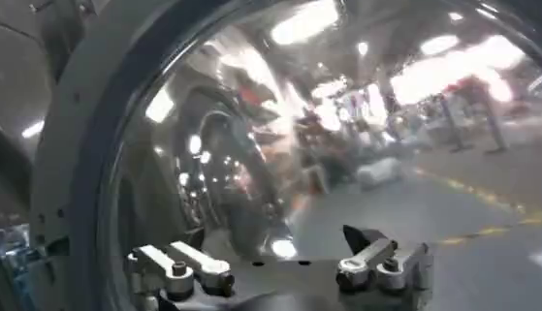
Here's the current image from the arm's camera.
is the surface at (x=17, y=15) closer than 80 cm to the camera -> yep
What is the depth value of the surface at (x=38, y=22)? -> 39.2 cm
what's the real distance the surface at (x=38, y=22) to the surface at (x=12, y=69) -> 9.7 cm
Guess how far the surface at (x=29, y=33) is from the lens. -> 37.4 cm
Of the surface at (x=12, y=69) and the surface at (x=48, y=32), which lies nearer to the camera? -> the surface at (x=12, y=69)
